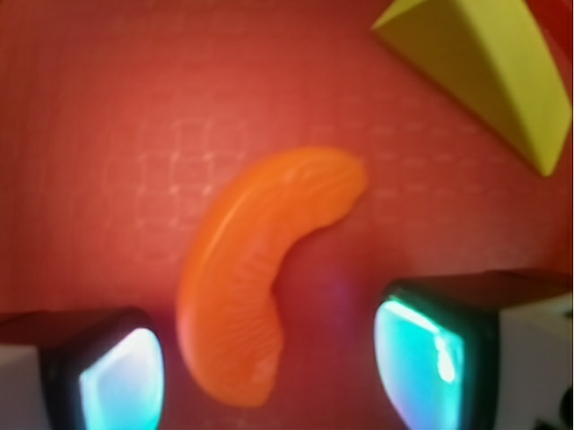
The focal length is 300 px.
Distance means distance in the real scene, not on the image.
point (224,113) ↔ point (369,334) distance:
6.7 cm
distance camera to point (154,295):
7.1 cm
depth at point (337,369):
7.2 cm
point (369,334) z-depth:
7.3 cm
